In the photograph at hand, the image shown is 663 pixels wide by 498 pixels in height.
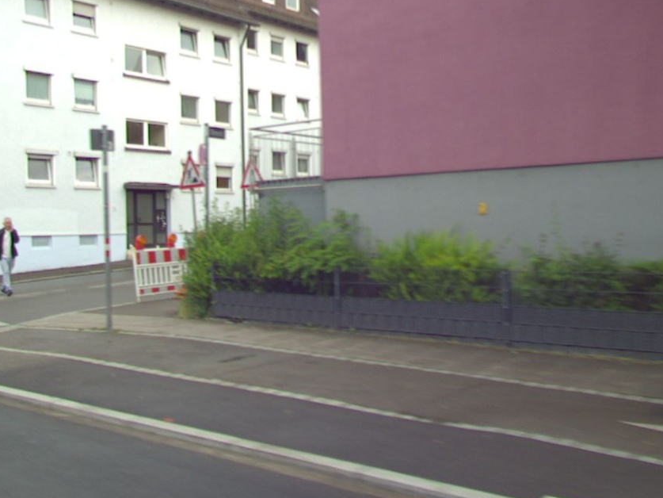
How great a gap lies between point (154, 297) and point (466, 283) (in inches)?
328

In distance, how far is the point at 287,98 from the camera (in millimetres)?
37137

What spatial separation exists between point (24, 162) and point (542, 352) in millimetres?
20306

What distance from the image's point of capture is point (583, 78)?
390 inches

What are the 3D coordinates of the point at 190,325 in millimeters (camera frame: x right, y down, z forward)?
(-2091, 1095, 11614)

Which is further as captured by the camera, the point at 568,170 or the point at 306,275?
the point at 306,275

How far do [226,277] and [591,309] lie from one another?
596 centimetres

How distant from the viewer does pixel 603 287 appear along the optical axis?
30.6 feet

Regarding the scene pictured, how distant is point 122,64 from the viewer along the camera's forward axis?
2799cm

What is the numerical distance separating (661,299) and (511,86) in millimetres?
3174

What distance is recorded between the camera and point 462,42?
10883 millimetres

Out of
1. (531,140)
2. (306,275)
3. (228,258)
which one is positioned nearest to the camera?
(531,140)

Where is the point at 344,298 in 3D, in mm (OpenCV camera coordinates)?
(168, 666, 11094)

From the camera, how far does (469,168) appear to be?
1092cm

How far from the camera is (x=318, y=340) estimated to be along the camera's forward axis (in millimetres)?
9993

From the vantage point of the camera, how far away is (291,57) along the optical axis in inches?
1470

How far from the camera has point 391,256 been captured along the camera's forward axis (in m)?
10.7

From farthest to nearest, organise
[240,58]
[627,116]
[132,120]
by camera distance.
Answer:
[240,58], [132,120], [627,116]

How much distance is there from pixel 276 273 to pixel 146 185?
58.7ft

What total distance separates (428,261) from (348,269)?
4.98ft

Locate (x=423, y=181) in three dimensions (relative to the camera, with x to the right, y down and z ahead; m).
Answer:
(1.29, -0.93, 11.35)

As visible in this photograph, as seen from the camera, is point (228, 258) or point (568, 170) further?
point (228, 258)

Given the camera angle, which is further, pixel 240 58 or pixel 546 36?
pixel 240 58
